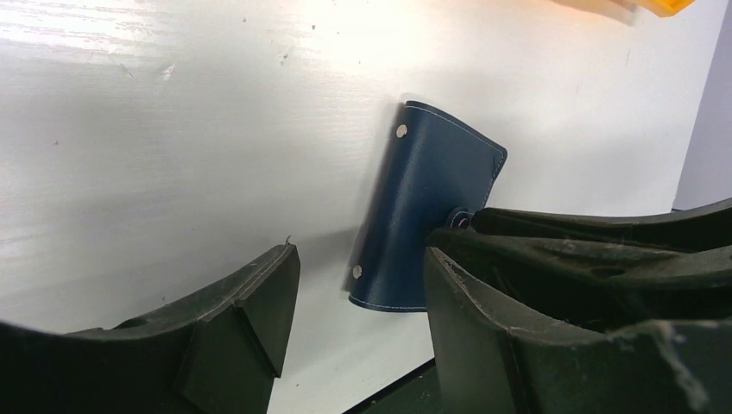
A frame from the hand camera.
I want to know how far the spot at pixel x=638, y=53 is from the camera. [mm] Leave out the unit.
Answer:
349
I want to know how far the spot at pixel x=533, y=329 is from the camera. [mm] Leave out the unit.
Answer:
70
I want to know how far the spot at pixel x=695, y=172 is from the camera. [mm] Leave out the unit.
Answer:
580
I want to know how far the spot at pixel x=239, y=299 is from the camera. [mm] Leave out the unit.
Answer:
89
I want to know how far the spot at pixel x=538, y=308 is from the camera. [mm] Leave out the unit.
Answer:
142
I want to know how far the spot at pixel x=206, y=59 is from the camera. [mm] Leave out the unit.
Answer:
126
